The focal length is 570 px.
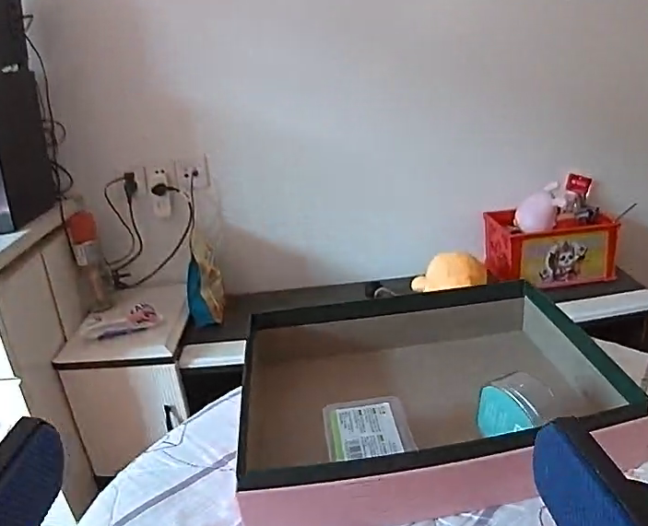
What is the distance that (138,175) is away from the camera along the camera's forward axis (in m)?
1.420

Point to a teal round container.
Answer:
(513, 402)

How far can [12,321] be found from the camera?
1023 mm

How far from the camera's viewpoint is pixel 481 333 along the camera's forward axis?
548mm

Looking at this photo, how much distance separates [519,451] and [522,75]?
51.58 inches

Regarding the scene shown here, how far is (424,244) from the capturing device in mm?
1526

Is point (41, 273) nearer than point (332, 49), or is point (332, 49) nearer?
point (41, 273)

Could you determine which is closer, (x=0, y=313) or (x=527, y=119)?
(x=0, y=313)

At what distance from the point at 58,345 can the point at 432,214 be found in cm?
100.6

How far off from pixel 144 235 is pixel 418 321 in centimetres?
108.3

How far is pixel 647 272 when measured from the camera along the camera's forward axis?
1602mm

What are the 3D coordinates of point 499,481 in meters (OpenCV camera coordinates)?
(0.112, 0.137, 0.328)

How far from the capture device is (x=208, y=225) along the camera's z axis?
1.473 meters

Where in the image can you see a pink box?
(434, 485)

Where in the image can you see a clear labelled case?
[369,429]

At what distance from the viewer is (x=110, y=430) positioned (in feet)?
4.053

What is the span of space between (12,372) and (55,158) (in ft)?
2.102

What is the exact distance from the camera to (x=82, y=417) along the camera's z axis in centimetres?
122.2

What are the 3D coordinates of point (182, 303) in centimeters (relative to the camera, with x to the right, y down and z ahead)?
(-35.1, 10.1, 137.8)

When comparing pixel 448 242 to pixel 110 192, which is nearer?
pixel 110 192
